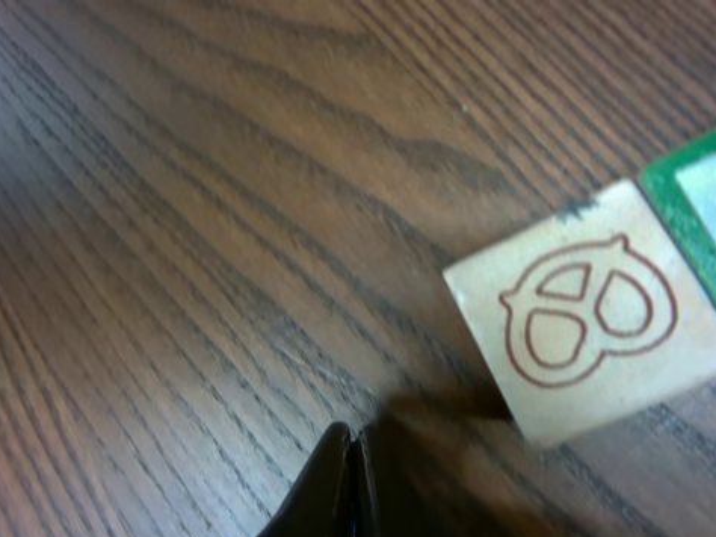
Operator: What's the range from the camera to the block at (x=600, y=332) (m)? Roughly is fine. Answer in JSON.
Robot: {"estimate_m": 0.07}
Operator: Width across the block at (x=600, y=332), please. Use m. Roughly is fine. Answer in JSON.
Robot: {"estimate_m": 0.03}
